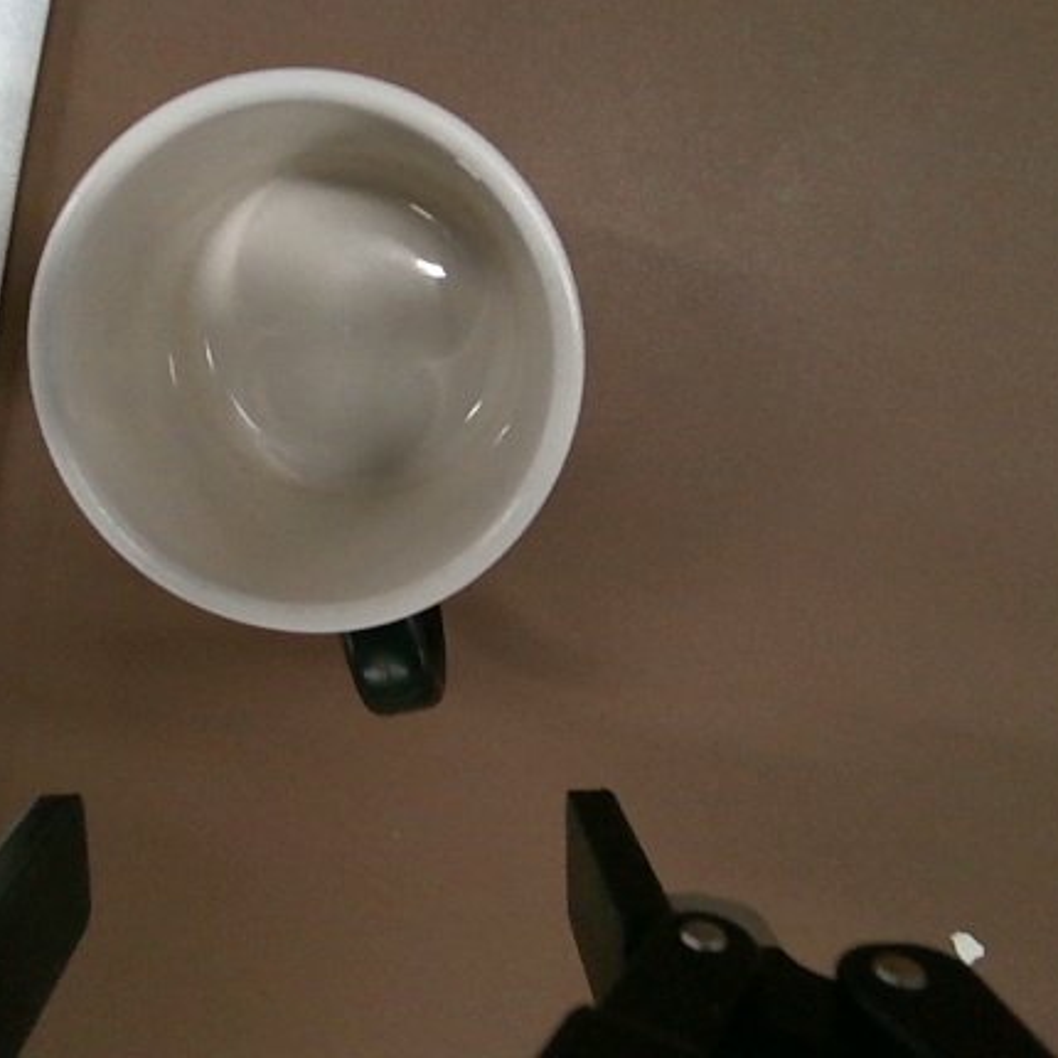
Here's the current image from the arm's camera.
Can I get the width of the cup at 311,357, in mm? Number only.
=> 96
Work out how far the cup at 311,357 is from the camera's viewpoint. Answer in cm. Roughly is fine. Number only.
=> 24
